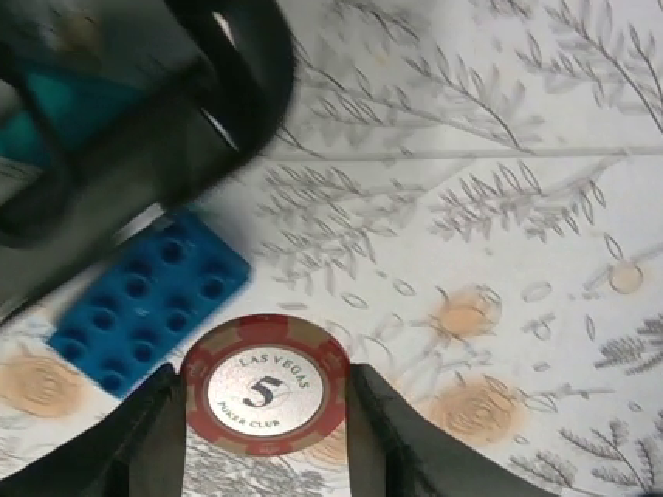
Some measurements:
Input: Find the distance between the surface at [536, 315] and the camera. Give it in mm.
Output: Looks like 211 mm.
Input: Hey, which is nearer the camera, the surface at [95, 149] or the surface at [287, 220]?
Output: The surface at [95, 149] is closest.
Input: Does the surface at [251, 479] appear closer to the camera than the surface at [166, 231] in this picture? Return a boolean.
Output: False
